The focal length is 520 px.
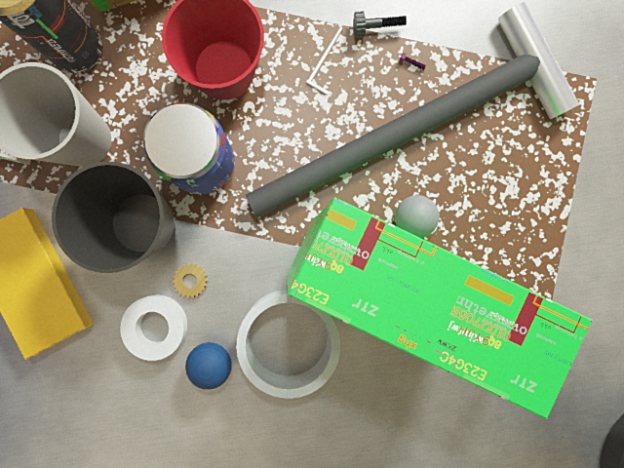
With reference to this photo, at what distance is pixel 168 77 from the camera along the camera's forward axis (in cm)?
50.3

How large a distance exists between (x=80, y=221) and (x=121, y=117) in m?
0.12

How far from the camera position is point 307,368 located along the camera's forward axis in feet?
1.65

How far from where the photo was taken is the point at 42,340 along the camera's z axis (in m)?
0.47

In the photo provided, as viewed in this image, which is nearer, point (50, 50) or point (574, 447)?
point (50, 50)

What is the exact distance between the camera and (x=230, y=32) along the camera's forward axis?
0.49 metres

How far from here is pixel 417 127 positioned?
1.606 feet

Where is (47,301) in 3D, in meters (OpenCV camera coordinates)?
(-0.247, 0.063, 0.467)

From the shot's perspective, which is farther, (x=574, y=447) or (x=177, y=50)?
(x=574, y=447)

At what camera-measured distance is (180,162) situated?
1.314 ft

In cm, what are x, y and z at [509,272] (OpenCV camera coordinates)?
(19.2, 3.8, 51.4)

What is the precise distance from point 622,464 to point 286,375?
31.3cm

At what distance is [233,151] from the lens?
0.50 metres

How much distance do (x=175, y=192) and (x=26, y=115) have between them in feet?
0.48

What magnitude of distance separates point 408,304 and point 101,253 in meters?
0.28

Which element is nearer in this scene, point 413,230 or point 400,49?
point 413,230

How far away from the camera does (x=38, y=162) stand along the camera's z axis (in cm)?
49.4

